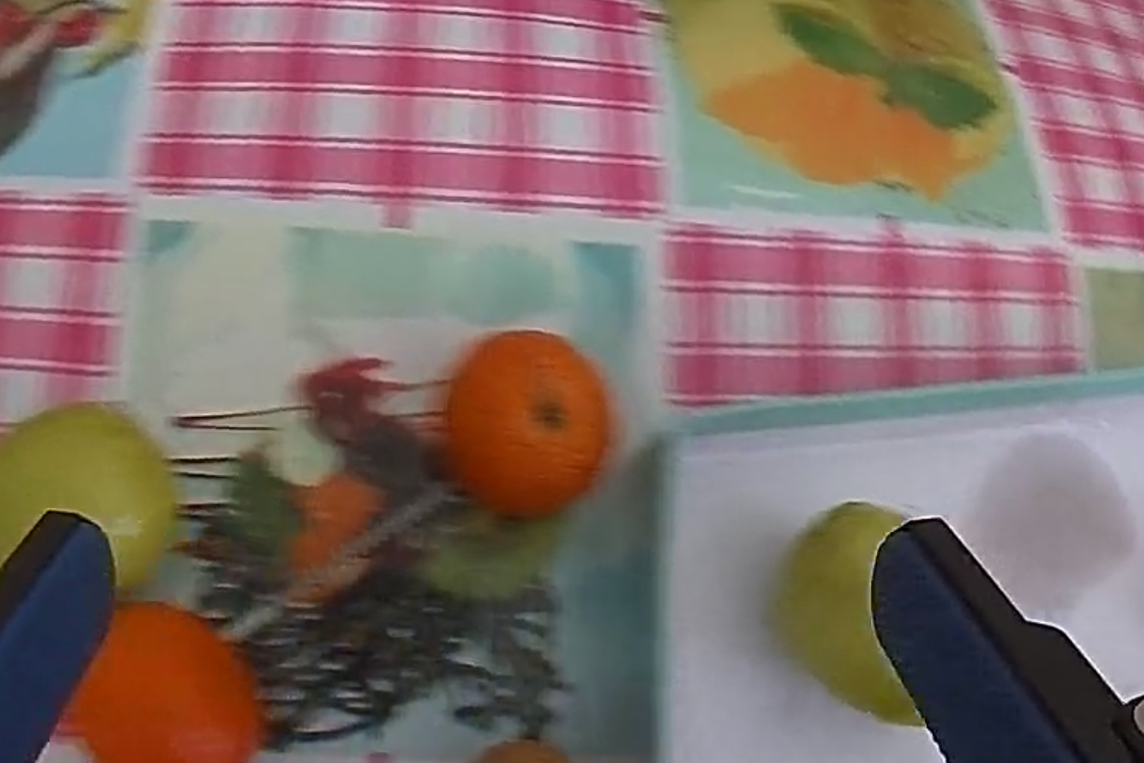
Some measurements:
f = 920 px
If the green fruit at <823, 625> started tipping sideways toward the tangerine at <524, 402>, which side of the green fruit at <823, 625>, right or left as the camera sees it, would need a brace? Answer: left
Suppose the image is rotated 180 degrees. Which of the tangerine at <524, 402> or the green fruit at <823, 625> would end up nearer the top edge? Answer: the green fruit
